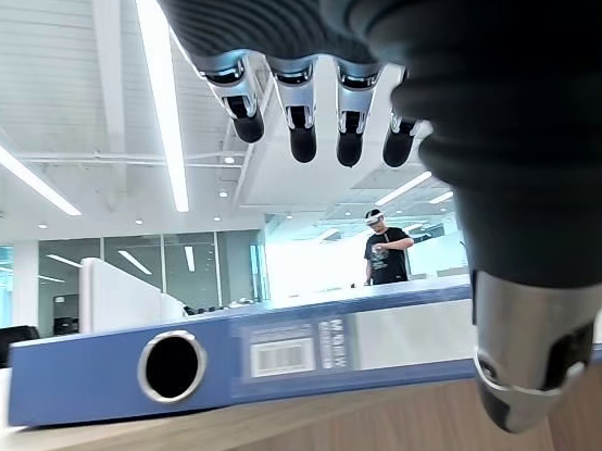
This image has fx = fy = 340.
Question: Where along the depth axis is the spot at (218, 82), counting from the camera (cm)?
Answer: Approximately 12.6 cm.

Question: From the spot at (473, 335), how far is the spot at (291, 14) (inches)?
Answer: Just about 4.7 in.

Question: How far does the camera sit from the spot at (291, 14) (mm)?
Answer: The camera is 73 mm from the spot at (291, 14).

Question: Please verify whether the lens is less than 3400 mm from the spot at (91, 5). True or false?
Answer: True

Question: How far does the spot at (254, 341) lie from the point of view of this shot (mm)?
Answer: Approximately 134 mm.

